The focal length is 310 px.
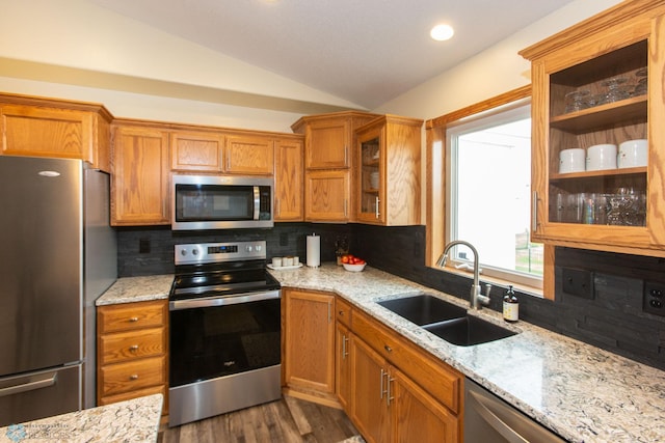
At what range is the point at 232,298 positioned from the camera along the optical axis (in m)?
2.18

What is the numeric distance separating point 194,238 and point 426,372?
213cm

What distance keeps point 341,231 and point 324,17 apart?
74.8 inches

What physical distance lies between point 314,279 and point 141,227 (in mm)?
1474

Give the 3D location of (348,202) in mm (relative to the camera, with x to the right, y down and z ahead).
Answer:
(133, -154, 2588)

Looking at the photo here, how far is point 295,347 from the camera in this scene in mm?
2365

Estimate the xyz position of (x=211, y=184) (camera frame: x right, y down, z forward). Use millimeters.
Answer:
(-941, -291, 2438)

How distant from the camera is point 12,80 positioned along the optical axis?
2207 mm

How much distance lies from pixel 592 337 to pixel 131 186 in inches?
112

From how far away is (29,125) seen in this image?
6.05ft

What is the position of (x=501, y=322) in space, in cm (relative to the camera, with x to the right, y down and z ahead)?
(85, 51, 158)

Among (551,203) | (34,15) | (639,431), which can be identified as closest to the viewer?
(639,431)

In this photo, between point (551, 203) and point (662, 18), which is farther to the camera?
point (551, 203)

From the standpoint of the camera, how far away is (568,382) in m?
1.05

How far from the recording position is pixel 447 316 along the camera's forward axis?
6.40 ft

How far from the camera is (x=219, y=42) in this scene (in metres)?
2.30

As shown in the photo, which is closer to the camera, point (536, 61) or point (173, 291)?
point (536, 61)

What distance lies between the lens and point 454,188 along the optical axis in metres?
2.22

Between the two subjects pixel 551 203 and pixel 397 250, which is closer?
pixel 551 203

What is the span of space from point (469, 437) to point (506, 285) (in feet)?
2.73

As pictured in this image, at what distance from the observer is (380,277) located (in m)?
2.54

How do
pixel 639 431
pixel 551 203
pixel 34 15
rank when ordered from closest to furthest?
pixel 639 431 < pixel 551 203 < pixel 34 15

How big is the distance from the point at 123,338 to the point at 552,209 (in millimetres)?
2442
